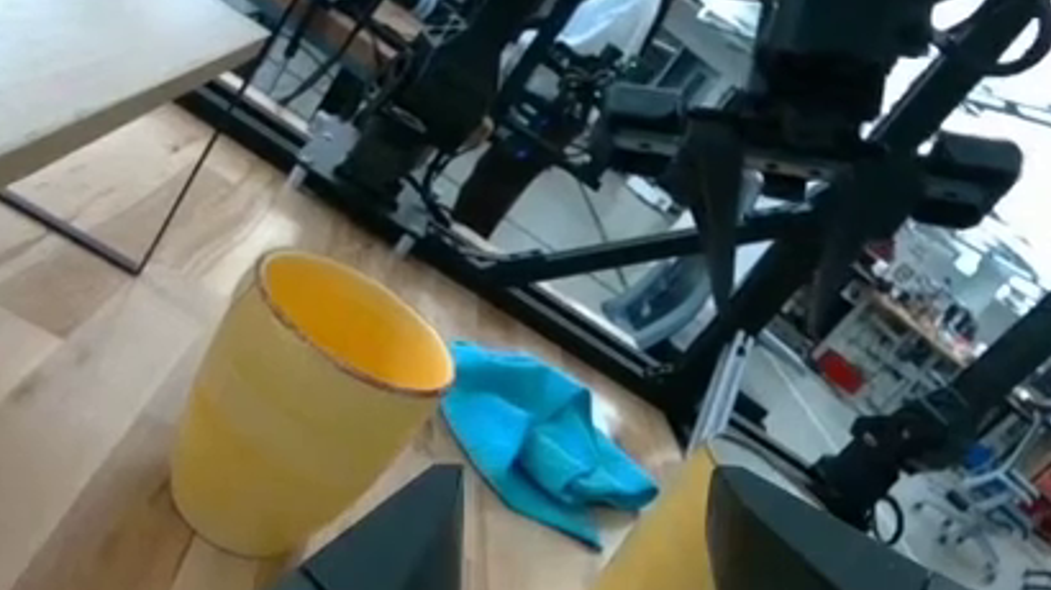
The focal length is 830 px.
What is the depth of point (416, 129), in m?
0.734
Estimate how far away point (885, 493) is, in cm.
85.9
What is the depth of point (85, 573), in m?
0.285
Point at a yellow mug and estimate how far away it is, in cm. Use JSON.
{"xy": [326, 370], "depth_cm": 28.9}
